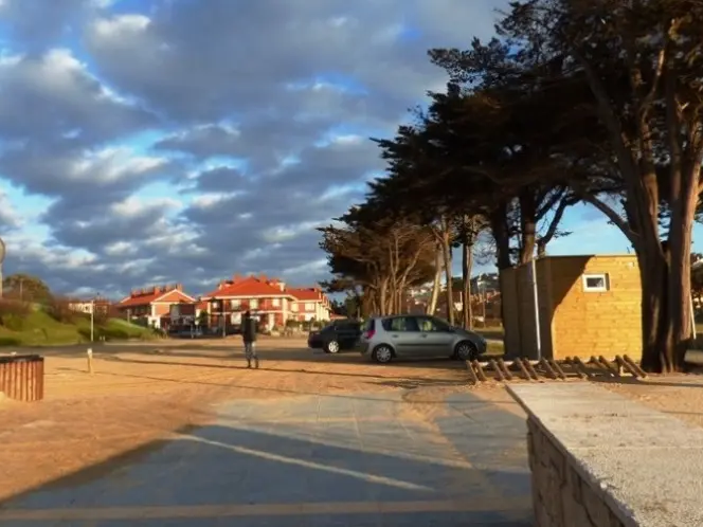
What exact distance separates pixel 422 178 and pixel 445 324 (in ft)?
15.1

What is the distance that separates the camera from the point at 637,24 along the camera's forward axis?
1613 cm

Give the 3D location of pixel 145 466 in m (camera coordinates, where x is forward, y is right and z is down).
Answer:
(8.71, -2.20, 2.17)

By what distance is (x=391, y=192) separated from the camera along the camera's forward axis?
2777 centimetres

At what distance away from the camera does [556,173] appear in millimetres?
22805

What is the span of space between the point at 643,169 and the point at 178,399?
11.6 metres

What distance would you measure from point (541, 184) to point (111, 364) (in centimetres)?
1566

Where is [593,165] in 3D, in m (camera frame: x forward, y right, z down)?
(23.27, 6.76, -2.74)

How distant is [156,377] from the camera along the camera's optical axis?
2166 cm

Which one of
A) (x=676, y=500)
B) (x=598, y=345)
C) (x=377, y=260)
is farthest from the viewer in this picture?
(x=377, y=260)

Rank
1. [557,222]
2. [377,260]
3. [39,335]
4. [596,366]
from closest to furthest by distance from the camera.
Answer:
1. [596,366]
2. [557,222]
3. [377,260]
4. [39,335]

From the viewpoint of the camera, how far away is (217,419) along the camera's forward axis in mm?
12440

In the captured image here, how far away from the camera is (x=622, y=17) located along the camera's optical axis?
637 inches

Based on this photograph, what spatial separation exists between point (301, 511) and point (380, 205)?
2293 cm

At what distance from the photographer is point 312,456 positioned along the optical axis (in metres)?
9.06

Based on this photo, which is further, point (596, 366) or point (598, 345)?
point (598, 345)

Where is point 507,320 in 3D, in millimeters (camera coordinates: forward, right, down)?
(26471, 4980, 1810)

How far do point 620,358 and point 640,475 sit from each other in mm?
15153

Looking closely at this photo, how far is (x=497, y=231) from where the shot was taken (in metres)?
29.1

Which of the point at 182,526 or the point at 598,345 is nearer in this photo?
the point at 182,526

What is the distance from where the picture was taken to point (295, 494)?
7.16 m

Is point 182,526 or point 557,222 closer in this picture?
point 182,526

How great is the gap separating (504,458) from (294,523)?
10.3ft
